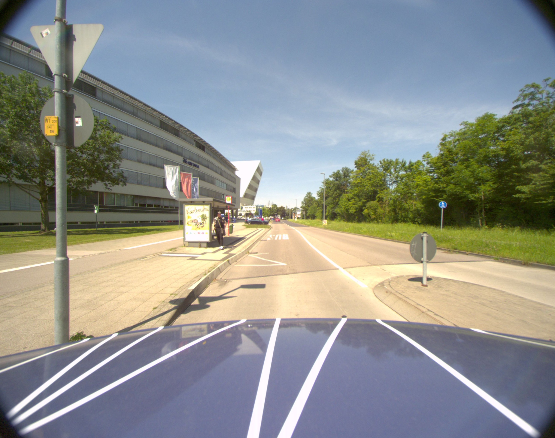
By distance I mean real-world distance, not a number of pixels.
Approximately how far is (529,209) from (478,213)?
295 cm

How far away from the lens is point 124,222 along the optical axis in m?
27.1

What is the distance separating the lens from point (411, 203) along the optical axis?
93.3ft

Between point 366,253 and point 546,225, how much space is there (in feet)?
52.6

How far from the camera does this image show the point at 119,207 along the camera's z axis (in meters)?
26.9

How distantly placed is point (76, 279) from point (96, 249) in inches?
218

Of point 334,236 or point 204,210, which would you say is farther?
point 334,236

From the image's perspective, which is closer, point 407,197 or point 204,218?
point 204,218

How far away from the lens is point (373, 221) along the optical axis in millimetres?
38132

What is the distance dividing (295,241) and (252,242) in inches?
143

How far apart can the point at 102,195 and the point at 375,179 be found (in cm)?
4466

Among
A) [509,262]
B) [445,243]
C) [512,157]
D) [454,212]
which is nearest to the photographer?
[509,262]

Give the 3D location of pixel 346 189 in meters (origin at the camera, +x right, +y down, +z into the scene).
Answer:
(20.27, -9.58, 58.16)

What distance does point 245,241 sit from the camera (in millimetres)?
13395

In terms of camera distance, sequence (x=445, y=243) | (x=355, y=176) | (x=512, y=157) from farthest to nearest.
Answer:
(x=355, y=176) → (x=512, y=157) → (x=445, y=243)

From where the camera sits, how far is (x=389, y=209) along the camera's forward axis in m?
32.1

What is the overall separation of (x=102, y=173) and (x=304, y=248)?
1786 cm

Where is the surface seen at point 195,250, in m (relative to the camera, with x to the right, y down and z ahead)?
(-3.99, 1.42, 9.39)

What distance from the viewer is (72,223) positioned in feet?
74.2

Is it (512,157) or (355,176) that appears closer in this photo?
(512,157)

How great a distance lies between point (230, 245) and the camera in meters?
11.2

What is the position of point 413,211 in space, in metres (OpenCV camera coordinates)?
(18.89, -1.32, 27.26)

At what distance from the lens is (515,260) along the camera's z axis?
745cm
